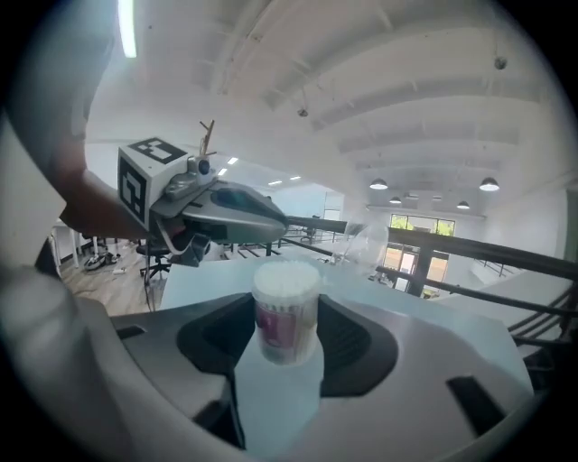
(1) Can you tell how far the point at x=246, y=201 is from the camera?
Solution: about 0.168 meters
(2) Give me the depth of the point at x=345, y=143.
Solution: about 3.887 meters
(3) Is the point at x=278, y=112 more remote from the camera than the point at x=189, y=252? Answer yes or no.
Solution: yes
